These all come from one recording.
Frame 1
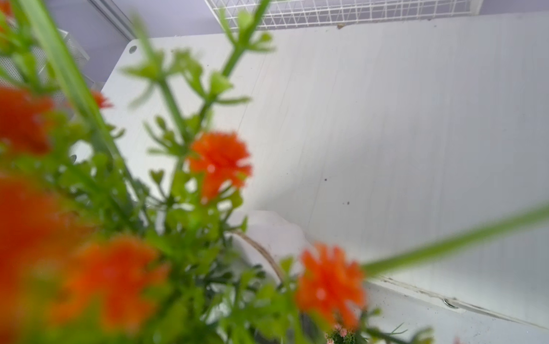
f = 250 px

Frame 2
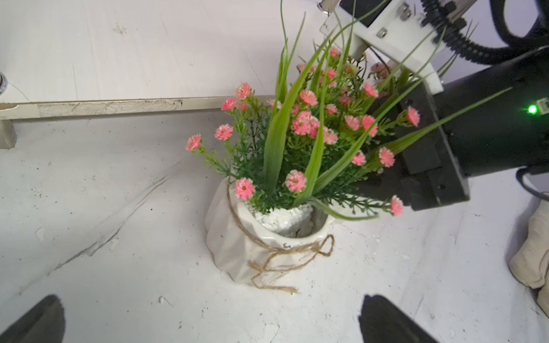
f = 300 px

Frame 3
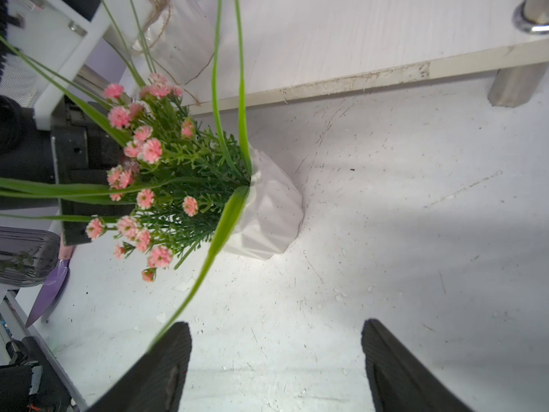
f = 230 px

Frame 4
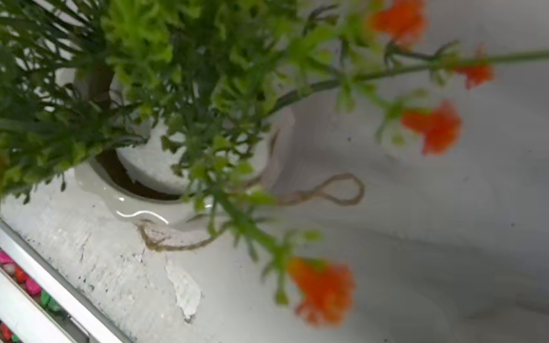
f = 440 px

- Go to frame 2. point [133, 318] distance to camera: 21.5 centimetres
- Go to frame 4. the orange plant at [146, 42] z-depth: 7.7 centimetres
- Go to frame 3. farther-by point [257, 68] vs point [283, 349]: 3.8 centimetres
